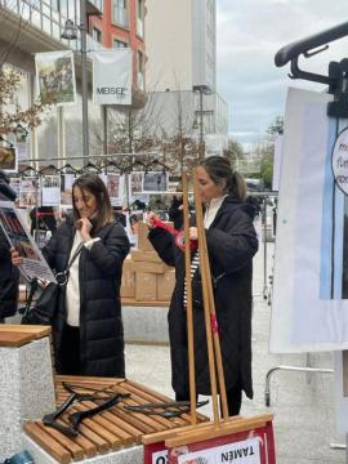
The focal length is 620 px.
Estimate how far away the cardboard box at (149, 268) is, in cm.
664.5
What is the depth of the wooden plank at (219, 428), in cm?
219.9
